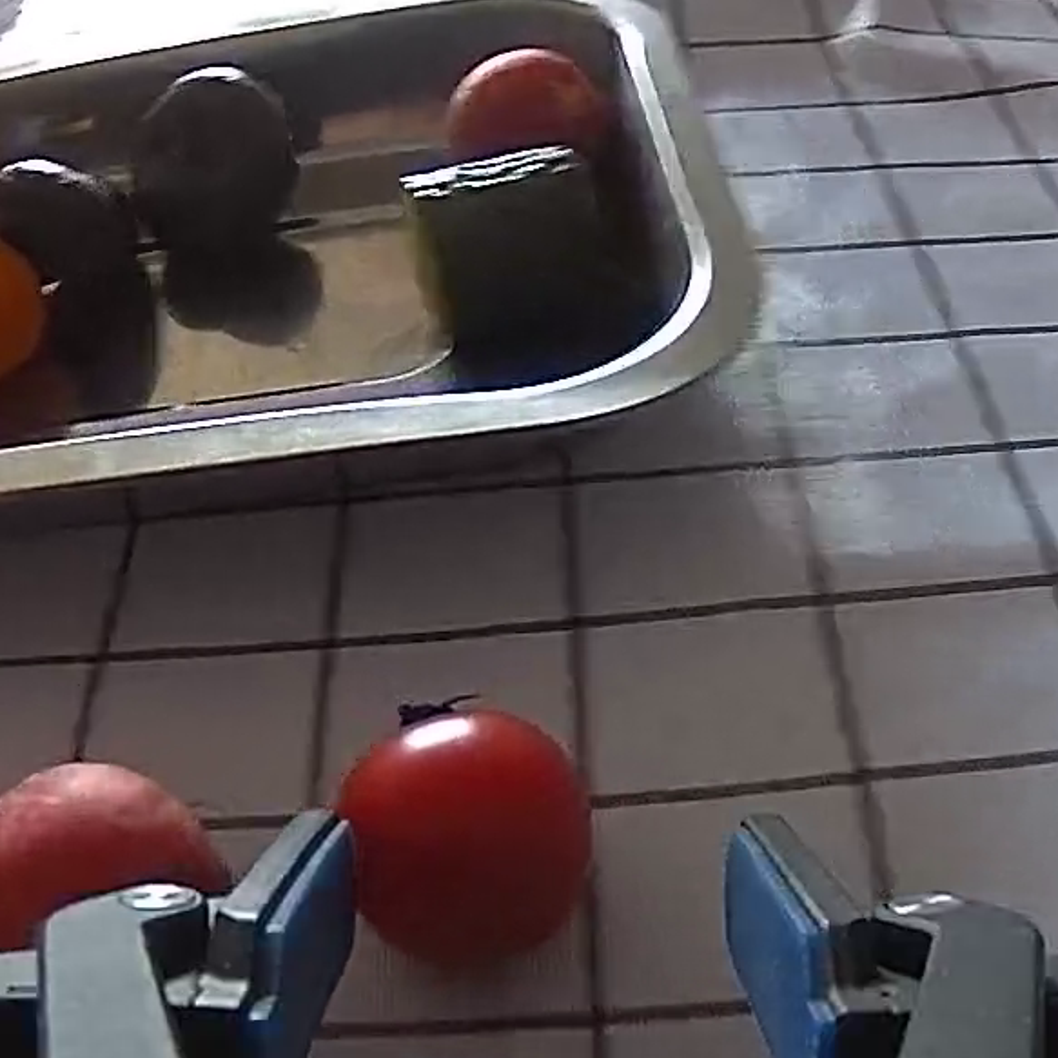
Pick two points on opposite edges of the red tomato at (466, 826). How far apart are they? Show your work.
Physical size ≈ 3.4 cm
Edge pixels: (441, 709), (496, 962)
Size in pixels = √((496 − 441)² + (962 − 709)²) = 259 px
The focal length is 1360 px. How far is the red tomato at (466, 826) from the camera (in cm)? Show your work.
Depth = focal length × physical size ÷ size in pixels = 1360 × 3.4 ÷ 259 = 17.9 cm
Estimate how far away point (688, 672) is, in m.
0.211
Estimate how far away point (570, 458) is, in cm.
24.9
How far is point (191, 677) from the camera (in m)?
0.218
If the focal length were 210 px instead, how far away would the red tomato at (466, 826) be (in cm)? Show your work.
Depth = focal length × physical size ÷ size in pixels = 210 × 3.4 ÷ 259 = 2.8 cm
